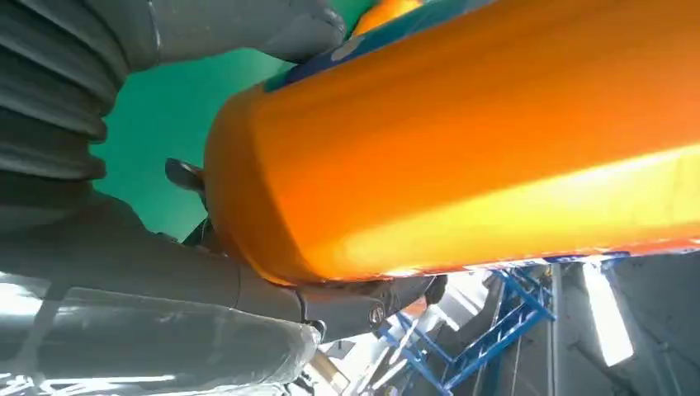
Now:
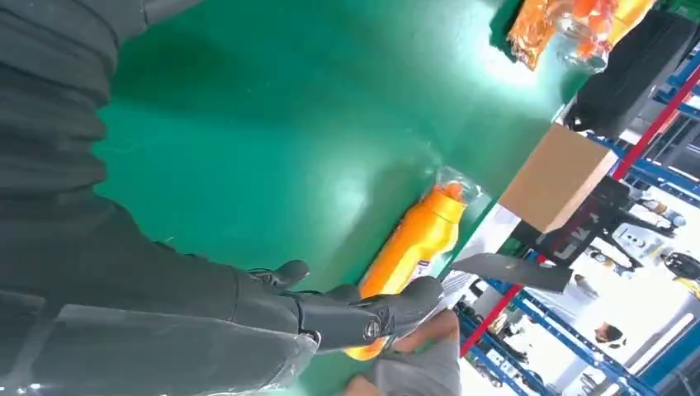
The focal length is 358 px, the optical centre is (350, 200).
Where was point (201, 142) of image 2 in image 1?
out of view
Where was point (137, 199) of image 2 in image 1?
out of view
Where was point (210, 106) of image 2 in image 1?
out of view
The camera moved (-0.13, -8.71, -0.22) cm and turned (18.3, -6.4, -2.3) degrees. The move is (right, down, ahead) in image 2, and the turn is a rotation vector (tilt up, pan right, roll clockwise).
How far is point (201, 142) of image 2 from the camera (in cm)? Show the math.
Match in image 1: out of view, so can't triangulate
Depth ~ 19.3 cm
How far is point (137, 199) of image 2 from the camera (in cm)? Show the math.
Match in image 1: out of view, so can't triangulate
Depth ~ 18.6 cm
